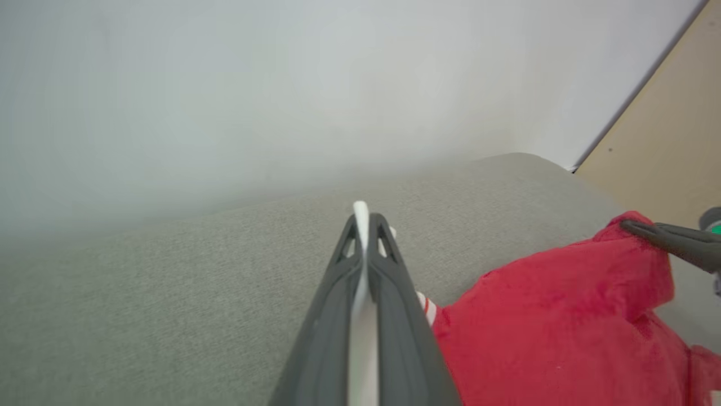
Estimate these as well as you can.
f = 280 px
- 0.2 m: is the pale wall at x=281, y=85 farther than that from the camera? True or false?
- True.
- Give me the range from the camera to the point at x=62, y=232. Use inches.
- 12.9 in.
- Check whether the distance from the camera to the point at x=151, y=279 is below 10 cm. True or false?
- False.
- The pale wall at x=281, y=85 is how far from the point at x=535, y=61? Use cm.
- 54.5 cm.
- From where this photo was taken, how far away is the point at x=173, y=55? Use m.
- 0.286 m.
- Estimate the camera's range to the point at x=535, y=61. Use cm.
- 57.5 cm.
